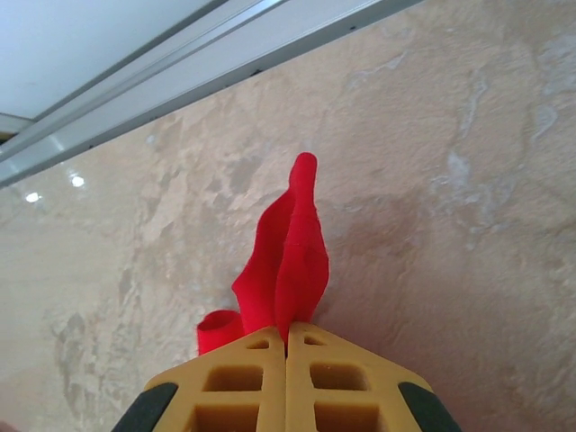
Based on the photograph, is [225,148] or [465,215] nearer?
[465,215]

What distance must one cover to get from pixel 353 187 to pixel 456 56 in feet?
0.179

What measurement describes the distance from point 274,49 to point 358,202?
80 mm

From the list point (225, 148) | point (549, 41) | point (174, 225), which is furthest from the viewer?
point (174, 225)

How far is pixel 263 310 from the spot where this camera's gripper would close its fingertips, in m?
0.014

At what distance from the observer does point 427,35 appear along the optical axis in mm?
119

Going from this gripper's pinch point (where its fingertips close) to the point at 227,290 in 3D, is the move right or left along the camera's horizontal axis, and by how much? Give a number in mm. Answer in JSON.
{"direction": "left", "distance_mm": 29}

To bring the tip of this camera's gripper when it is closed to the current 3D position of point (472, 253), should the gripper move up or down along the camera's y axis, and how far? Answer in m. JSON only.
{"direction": "up", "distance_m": 0.022}

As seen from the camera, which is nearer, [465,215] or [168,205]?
[465,215]

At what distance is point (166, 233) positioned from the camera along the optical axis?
0.643 ft

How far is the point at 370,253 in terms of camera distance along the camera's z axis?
0.425ft

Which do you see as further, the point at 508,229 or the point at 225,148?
the point at 225,148

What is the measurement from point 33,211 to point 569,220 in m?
0.354

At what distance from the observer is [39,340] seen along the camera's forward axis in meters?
0.287

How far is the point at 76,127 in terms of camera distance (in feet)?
0.890

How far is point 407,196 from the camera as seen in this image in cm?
12.2

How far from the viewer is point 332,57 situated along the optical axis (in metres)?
0.139

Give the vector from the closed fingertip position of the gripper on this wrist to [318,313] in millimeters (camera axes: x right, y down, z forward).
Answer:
(12, 6, 47)

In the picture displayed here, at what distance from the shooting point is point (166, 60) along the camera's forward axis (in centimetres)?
20.6

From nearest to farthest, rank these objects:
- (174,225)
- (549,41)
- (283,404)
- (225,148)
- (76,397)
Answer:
(283,404), (549,41), (225,148), (174,225), (76,397)

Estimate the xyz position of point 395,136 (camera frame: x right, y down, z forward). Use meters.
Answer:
(0.039, -0.027, 0.125)

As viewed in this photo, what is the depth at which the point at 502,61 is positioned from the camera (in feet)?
0.350

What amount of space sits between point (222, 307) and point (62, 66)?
28.9 centimetres

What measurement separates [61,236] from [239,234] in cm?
18.1

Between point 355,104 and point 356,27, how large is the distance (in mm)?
33

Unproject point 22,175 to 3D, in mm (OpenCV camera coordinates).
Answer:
(-242, -35, 323)

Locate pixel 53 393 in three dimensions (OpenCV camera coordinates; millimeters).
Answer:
(-179, 138, 270)
